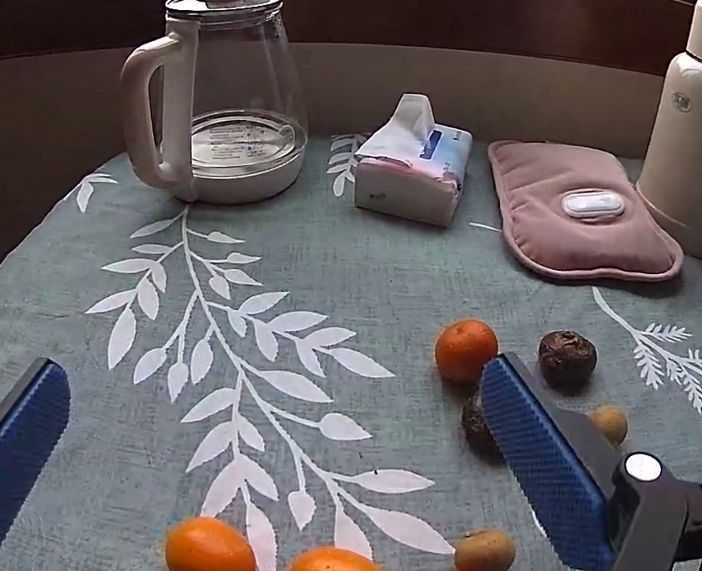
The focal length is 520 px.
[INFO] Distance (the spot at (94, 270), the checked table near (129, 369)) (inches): checked table not found
[INFO] the spot at (114, 162) z-depth (inches): 21.3
[INFO] tablecloth position in the image: (80, 330)
[INFO] the spot at (360, 518) distance to camera (inches): 9.5
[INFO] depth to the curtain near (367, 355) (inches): can't see any curtain
[INFO] the tissue pack distance from viewpoint (inches): 17.7
